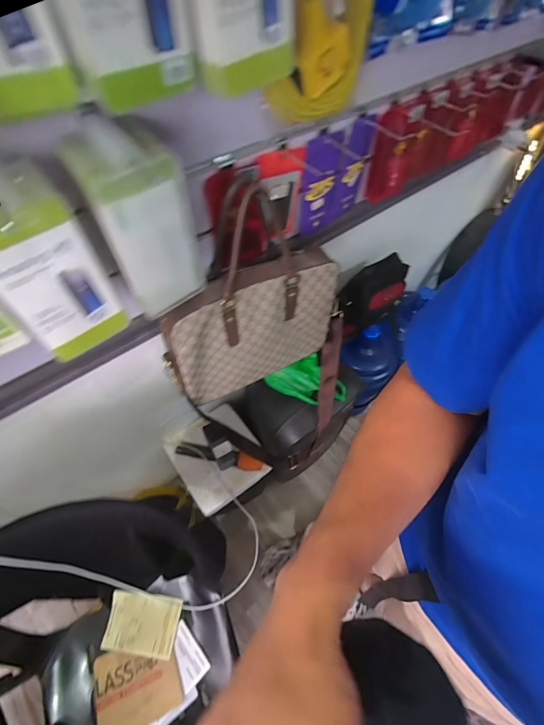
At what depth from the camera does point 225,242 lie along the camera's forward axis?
0.54 metres

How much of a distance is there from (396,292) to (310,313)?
414 millimetres

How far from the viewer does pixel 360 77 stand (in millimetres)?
491

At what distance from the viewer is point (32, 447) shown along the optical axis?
646 mm

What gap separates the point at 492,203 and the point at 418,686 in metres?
1.66

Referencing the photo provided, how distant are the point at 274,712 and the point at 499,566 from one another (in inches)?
6.63

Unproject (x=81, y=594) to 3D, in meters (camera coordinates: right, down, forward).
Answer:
(-0.372, 0.454, 0.652)

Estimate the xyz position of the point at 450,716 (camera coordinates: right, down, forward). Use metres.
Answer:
(0.118, 0.235, 0.221)

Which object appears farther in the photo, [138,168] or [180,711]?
[180,711]

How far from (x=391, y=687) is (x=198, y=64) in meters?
0.49

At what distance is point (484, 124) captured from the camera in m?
0.81

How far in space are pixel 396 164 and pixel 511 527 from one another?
677 mm

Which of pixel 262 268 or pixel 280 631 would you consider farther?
pixel 262 268

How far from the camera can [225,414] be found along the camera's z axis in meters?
1.04

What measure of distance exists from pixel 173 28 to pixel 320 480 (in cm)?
125.3

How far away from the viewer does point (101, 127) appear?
1.024 feet

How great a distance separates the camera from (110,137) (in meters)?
0.31

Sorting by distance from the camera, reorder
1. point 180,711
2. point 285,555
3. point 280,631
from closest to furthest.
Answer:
point 280,631 < point 180,711 < point 285,555

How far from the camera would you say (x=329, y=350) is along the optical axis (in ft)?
2.66

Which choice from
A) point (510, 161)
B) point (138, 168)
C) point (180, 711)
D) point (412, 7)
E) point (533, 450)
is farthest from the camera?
point (510, 161)

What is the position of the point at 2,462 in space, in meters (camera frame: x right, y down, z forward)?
(-0.499, 0.185, 0.617)

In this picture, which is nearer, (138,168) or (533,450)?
(533,450)

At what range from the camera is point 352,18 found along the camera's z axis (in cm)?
49.9
